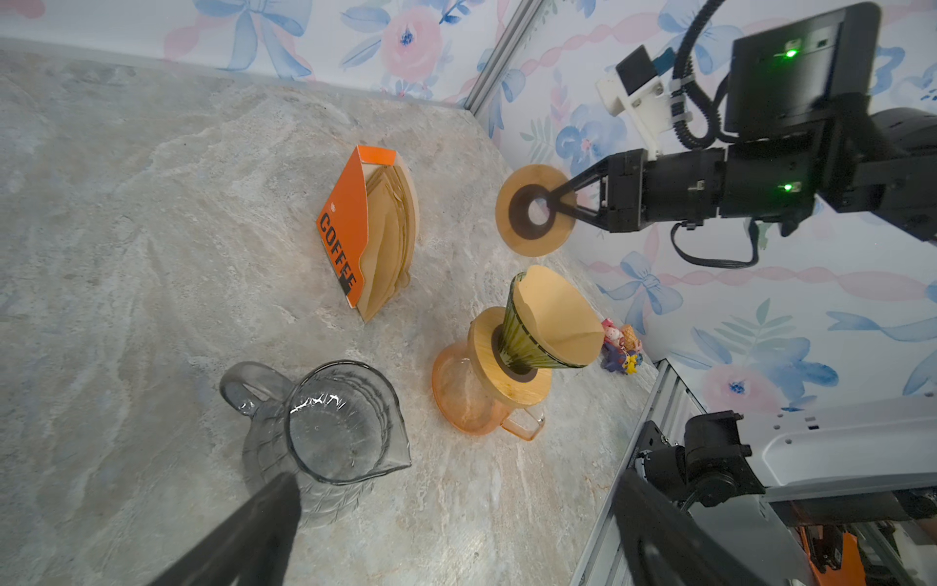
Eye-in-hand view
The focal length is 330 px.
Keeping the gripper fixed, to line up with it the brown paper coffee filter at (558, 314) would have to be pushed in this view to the left.
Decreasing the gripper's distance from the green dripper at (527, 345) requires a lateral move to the right.
